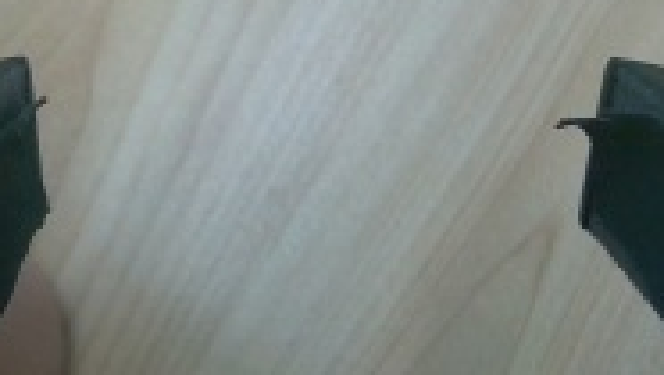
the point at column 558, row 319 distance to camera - 0.161 metres
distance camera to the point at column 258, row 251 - 0.178 metres
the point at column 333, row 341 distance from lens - 0.168 metres
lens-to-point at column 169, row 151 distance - 0.191 metres
